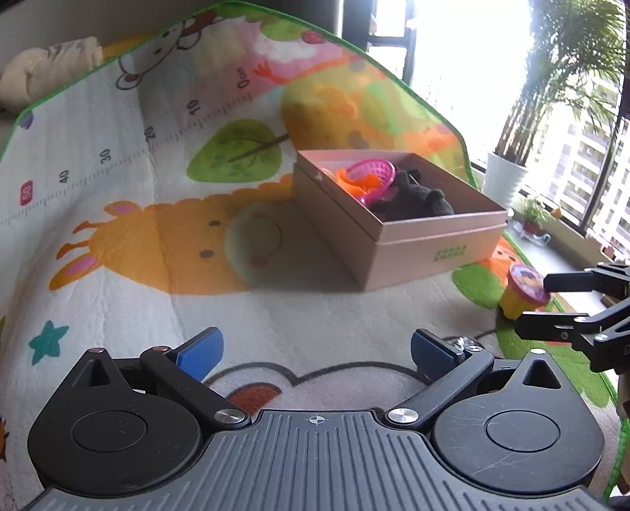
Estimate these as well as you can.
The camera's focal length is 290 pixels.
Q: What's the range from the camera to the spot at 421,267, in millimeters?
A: About 273 mm from the camera.
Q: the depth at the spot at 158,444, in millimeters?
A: Roughly 47 mm from the viewpoint.
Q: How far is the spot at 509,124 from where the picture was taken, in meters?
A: The camera is 1.483 m from the spot at 509,124.
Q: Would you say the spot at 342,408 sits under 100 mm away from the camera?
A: No.
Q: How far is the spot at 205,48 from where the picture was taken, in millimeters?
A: That's 434 mm.
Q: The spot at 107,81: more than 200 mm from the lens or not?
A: Yes.
